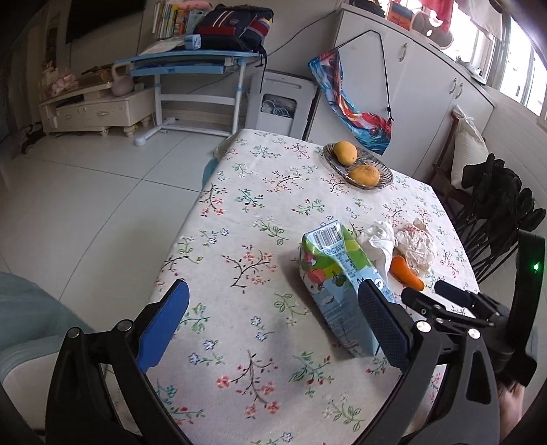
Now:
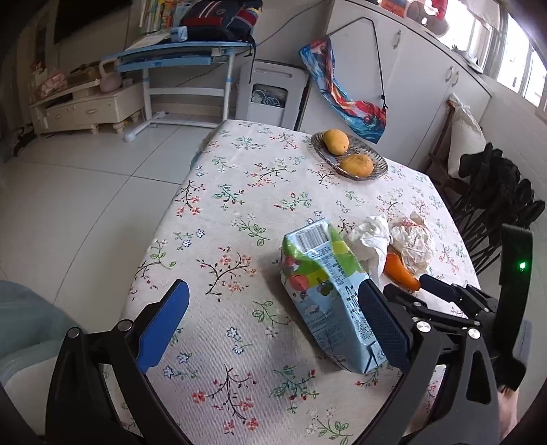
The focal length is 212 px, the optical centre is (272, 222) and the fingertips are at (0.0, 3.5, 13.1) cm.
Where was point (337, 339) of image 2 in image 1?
[350, 326]
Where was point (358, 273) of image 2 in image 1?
[367, 267]
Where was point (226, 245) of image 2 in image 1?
[249, 244]
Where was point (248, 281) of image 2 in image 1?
[270, 276]
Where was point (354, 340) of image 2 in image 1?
[365, 327]
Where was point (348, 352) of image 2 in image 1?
[361, 337]
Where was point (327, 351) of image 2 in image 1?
[341, 338]
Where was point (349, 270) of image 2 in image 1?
[359, 265]
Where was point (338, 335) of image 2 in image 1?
[352, 322]
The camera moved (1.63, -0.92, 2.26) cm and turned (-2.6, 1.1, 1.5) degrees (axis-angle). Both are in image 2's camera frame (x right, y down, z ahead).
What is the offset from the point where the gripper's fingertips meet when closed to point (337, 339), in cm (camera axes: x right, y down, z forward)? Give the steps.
In image 1: (350, 326)
Lens distortion: too large to triangulate
Depth ~ 12.8 cm
Right of the camera ~ 4.6 cm
Down from the camera ~ 8.3 cm
Offset = (right, down, depth) - fingertips = (4.6, 8.3, 12.8) - (0.0, 3.5, 13.1) = (4.6, 4.8, -0.3) cm
Between the fingers? no
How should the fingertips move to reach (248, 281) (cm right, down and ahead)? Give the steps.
In image 1: (270, 276)
Lens distortion: small
Corrected for the turn = (270, 276) rotated by (2.6, -1.1, -1.5) degrees = (267, 266)
Shift in x = 267 - 248 = 19 px
Pixels from centre = 267 - 272 = -5 px
Depth = (focal length * move right - pixels from centre * move ahead) / shift = (212 * 1.63 - (-5) * 2.26) / 19 = (345.56 - (-11.3)) / 19 = 356.86 / 19 = 18.8 cm
Right of the camera ~ -2.2 cm
Down from the camera ~ 5.4 cm
Offset = (right, down, depth) - fingertips = (-2.2, 5.4, 18.8) - (0.0, 3.5, 13.1) = (-2.2, 1.9, 5.7) cm
Between the fingers? no
